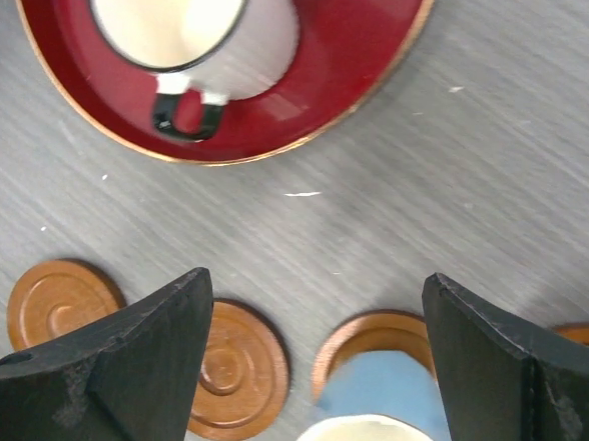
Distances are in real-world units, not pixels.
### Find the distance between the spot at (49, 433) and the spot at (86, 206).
~32.3 centimetres

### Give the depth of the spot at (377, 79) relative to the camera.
~26.6 centimetres

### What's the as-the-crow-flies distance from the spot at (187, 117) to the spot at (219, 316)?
~14.7 centimetres

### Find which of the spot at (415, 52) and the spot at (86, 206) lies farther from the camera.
the spot at (86, 206)

